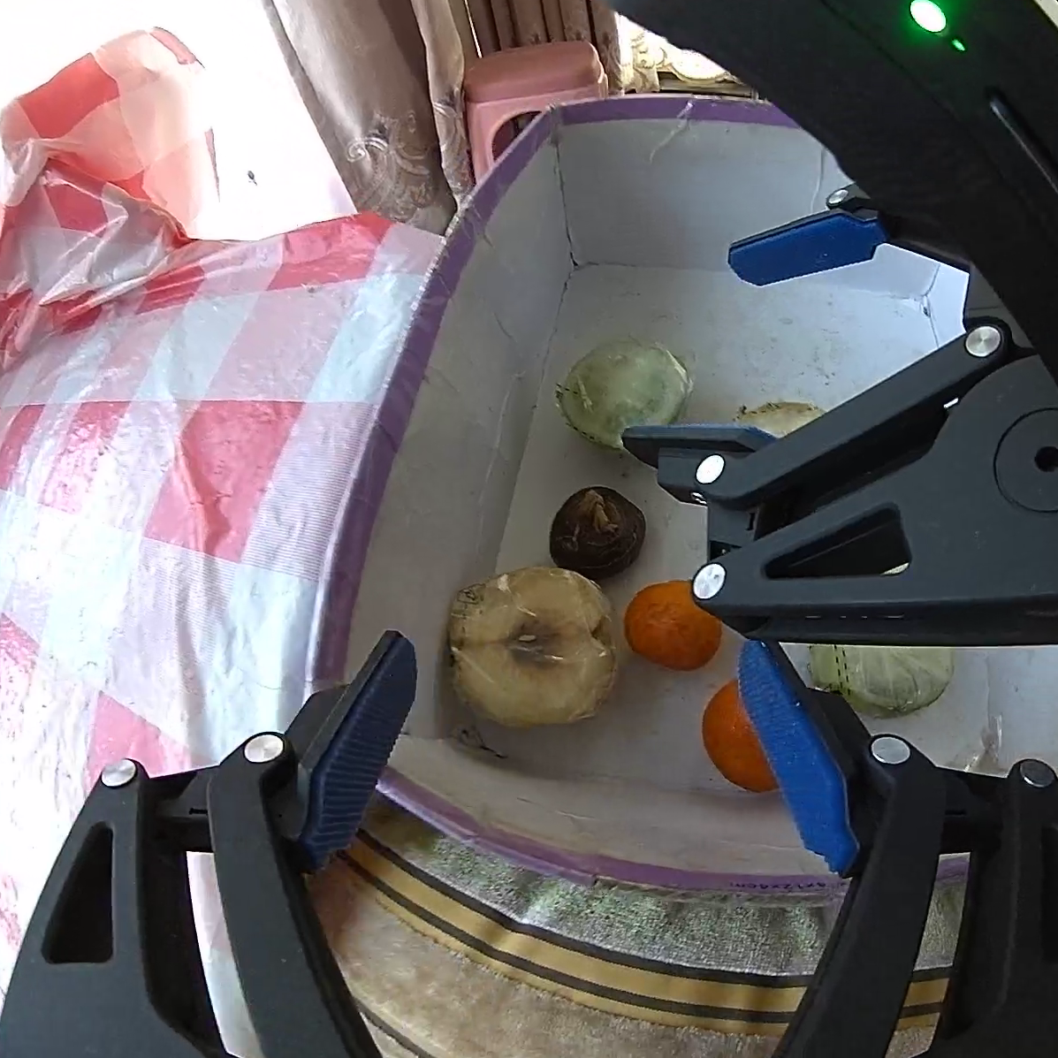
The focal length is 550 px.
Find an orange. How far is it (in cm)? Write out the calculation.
Position in the image: (664, 624)
Opposite edges: (640, 590), (700, 666)
Size in the image = √((700 - 640)² + (666 - 590)²) = 97 px
Physical size ≈ 3.7 cm
Depth = focal length × physical size / size in the image = 550 × 3.7 / 97 = 21.0 cm
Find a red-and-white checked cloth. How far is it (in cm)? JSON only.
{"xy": [124, 424], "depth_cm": 17.1}
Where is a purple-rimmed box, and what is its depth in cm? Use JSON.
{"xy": [600, 229], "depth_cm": 30.2}
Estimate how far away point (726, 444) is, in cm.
11.8
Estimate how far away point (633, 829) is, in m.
0.129
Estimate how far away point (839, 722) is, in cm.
7.9
